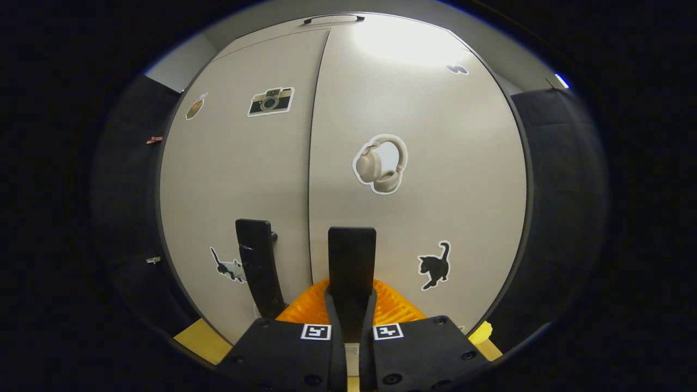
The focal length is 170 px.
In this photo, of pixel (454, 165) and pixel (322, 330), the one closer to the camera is pixel (322, 330).
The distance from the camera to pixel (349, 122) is 14.5 centimeters.
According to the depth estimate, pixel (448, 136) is 15.0 centimeters from the camera.
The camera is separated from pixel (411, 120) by 14.7 centimeters.
